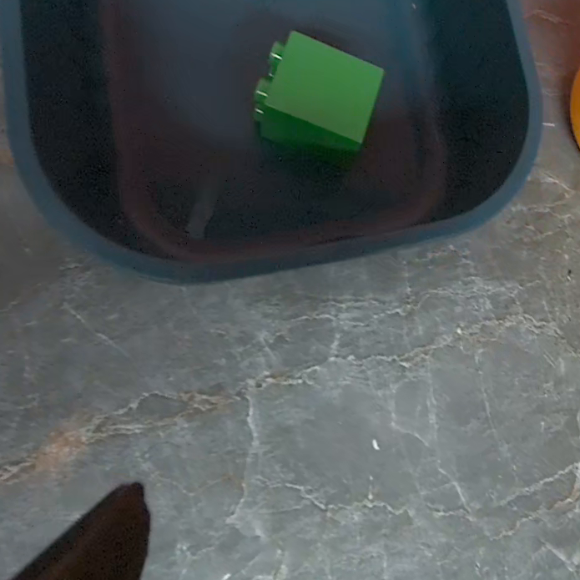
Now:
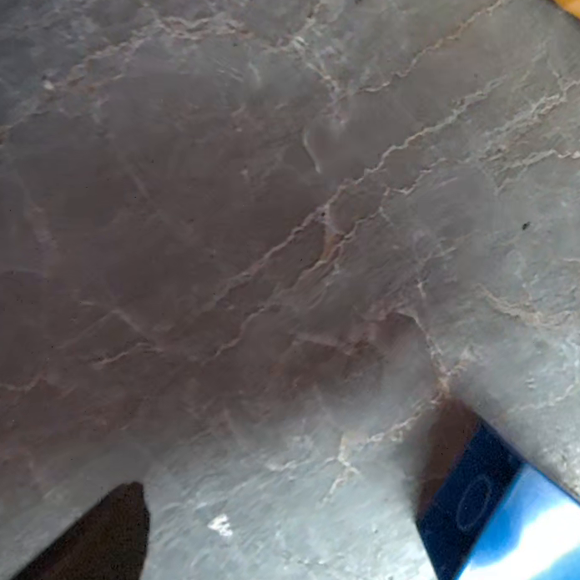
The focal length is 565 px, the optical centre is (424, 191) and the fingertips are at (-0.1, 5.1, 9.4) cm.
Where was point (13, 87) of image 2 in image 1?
[442, 325]
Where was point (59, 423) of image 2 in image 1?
[406, 543]
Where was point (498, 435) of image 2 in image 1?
out of view
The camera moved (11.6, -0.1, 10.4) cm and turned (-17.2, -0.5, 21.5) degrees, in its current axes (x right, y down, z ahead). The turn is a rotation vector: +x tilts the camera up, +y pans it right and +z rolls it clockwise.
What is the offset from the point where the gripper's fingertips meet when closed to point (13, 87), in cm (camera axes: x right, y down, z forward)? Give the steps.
Match in image 1: (442, 325)
Lens distortion: small
Without the rotation = (442, 325) rotated by (17.2, 0.5, -21.5) degrees = (462, 140)
Parallax in x = 462 - 13 = 449 px
Pixels from centre = 462 - 424 = 38 px
Depth = (focal length · move right - pixels from centre · move ahead) / parallax = (565 · 11.6 - 38 · 10.4) / 449 = (6554 - 395.2) / 449 = 6158.8 / 449 = 13.7 cm
Right of the camera = (x - centre x) · depth / focal length = (13 - 424) · 13.7 / 565 = -10.0 cm
Down from the camera = (y - centre y) · depth / focal length = (87 - 191) · 13.7 / 565 = -2.5 cm
Offset = (right, down, depth) - fingertips = (-10.0, -2.5, 13.7) - (-0.1, 5.1, 9.4) = (-9.9, -7.6, 4.3) cm
If I closed now, would that point be between the fingertips? no
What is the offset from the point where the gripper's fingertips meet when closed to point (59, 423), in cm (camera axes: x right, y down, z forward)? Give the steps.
Match in image 1: (406, 543)
Lens distortion: small
Without the rotation = (406, 543) rotated by (17.2, 0.5, -21.5) degrees = (498, 327)
Parallax in x = 498 - 59 = 439 px
Pixels from centre = 498 - 424 = 74 px
Depth = (focal length · move right - pixels from centre · move ahead) / parallax = (565 · 11.6 - 74 · 10.4) / 439 = (6554 - 769.6) / 439 = 5784.4 / 439 = 13.2 cm
Right of the camera ≈ -8.5 cm
Down from the camera ≈ 5.1 cm
Offset = (right, down, depth) - fingertips = (-8.5, 5.1, 13.2) - (-0.1, 5.1, 9.4) = (-8.4, 0.0, 3.8) cm
If I closed now, would that point be between the fingertips? no
